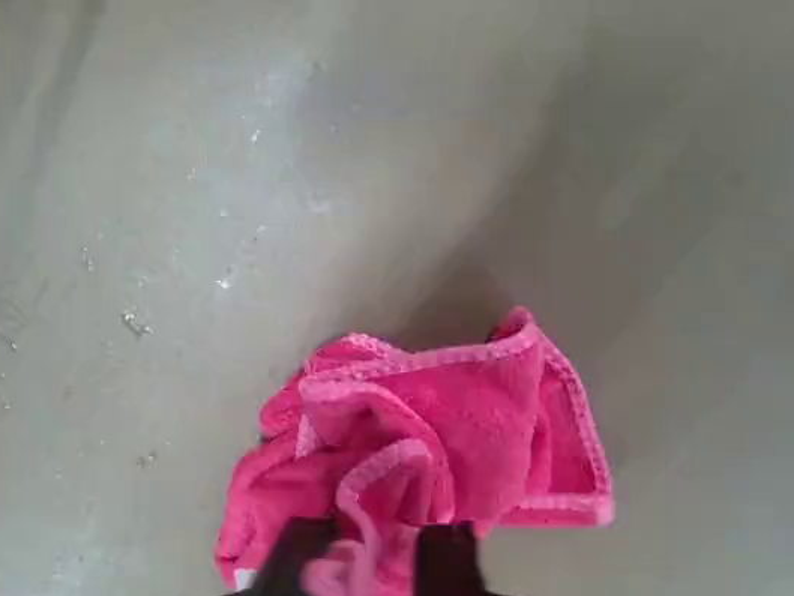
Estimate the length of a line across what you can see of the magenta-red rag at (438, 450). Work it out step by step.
Actual span ≈ 15.0 cm
Endpoints: (227, 581), (572, 368)
Span in the image = √((572 − 227)² + (581 − 368)²) = 405 px
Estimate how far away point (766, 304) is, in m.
0.188
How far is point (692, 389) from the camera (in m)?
0.200
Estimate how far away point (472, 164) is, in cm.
17.0
